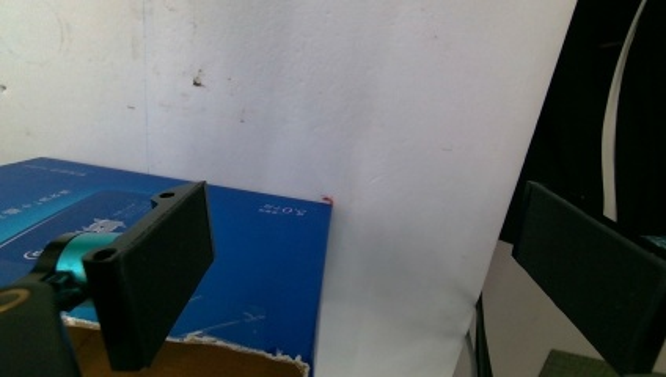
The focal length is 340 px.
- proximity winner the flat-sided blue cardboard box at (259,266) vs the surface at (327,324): The flat-sided blue cardboard box at (259,266).
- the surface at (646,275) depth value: 61 mm.
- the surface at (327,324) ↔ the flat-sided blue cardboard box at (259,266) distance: 167 mm.
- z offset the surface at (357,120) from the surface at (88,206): 55 mm.
